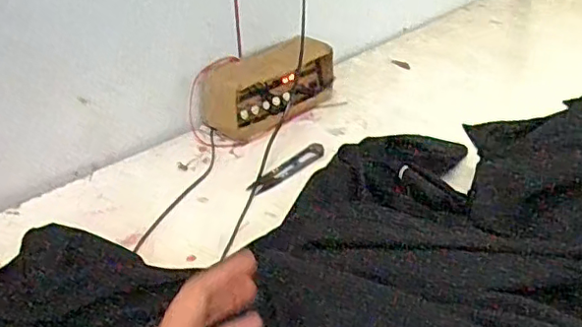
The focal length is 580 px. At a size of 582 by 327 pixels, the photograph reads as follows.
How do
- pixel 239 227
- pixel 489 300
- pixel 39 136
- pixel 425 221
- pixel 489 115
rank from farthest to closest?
pixel 489 115 > pixel 39 136 > pixel 239 227 > pixel 425 221 > pixel 489 300

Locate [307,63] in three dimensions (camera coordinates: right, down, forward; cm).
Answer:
(2.2, -13.4, 78.6)

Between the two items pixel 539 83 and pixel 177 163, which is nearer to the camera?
pixel 177 163

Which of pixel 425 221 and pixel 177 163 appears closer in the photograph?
pixel 425 221

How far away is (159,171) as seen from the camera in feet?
2.238

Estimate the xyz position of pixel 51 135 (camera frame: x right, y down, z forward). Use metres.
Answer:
(-0.283, -0.033, 0.690)

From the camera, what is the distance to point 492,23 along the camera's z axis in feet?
3.454

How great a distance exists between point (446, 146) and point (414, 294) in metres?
0.284

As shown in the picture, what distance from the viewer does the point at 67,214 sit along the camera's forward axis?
618 millimetres

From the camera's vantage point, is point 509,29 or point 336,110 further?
point 509,29

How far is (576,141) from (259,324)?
392 mm

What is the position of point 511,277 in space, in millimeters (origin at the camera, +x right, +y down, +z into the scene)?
(164, 84, 434)

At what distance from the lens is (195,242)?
22.93 inches

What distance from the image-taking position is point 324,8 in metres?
0.908

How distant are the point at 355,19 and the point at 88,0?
440mm

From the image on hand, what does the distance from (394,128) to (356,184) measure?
23.8 centimetres

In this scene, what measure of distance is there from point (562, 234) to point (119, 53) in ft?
1.752

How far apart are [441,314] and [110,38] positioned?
0.505 metres

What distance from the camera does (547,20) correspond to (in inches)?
41.80

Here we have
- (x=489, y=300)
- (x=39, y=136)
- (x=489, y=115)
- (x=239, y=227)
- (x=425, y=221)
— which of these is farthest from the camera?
(x=489, y=115)

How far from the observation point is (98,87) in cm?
71.6

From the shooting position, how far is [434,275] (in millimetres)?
439

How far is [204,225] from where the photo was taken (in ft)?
1.976
